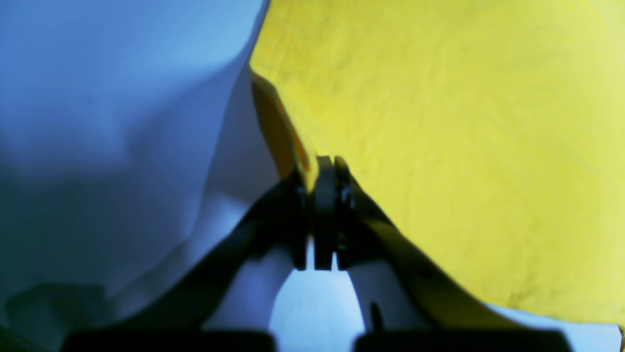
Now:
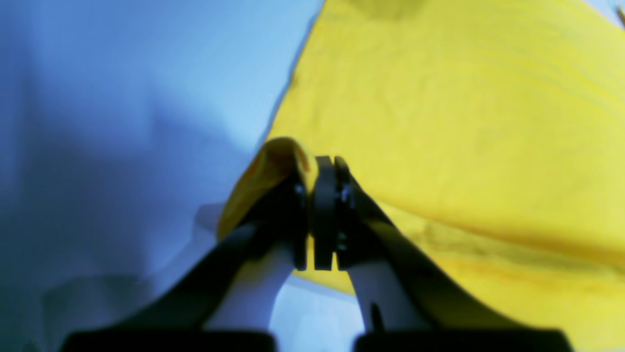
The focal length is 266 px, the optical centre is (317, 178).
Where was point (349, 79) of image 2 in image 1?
out of view
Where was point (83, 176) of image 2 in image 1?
out of view
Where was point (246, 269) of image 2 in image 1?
on the gripper
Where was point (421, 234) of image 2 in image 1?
[426, 72]
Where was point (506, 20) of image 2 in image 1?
out of view
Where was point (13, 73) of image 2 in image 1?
out of view
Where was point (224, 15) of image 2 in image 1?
out of view
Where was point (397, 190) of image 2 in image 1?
[405, 33]
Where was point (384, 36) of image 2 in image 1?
out of view
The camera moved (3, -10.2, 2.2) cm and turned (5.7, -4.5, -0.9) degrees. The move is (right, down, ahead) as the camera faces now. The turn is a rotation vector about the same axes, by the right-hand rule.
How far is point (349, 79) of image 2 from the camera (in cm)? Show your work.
In image 1: out of view, so can't triangulate
Estimated depth ≈ 21.1 cm
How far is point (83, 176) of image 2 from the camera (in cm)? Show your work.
In image 1: out of view, so can't triangulate
Estimated depth ≈ 16.1 cm
